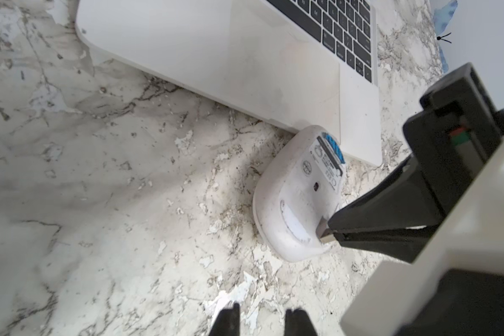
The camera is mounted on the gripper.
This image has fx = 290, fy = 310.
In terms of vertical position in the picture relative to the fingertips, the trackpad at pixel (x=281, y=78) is further up.
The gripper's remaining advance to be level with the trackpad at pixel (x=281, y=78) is 175 millimetres.
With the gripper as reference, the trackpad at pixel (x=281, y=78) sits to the right.
